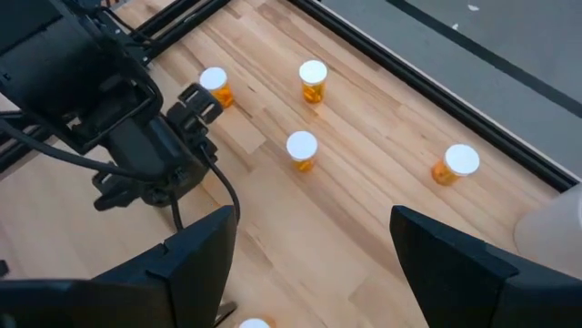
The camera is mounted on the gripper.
To line up on the round white cap at (312, 69), the camera view shows the gripper should go up.
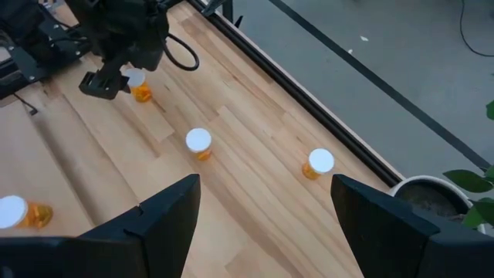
To line up on the orange bottle at (25, 213), the camera view shows the gripper should go down.
